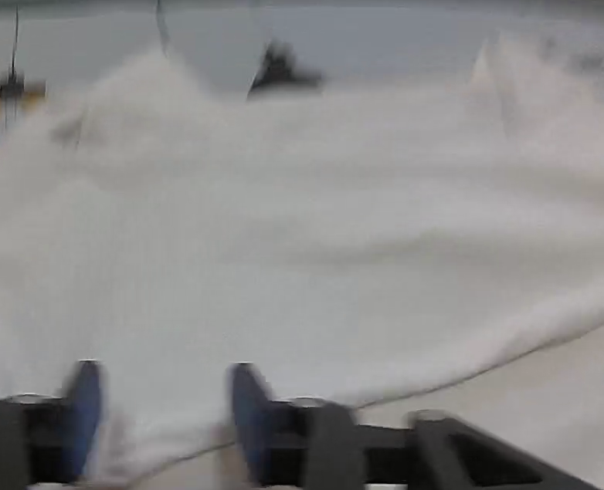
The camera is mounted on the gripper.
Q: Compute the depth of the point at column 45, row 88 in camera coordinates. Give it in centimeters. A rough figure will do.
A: I'd say 29 cm.
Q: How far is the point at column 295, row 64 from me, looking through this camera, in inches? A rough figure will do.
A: Estimated at 13 in.
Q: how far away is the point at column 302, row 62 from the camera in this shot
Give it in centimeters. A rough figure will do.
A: Roughly 34 cm from the viewpoint.
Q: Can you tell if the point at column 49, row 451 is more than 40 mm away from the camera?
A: yes
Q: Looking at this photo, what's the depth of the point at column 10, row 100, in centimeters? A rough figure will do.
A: 28 cm from the camera.
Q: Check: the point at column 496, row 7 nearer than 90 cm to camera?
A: yes
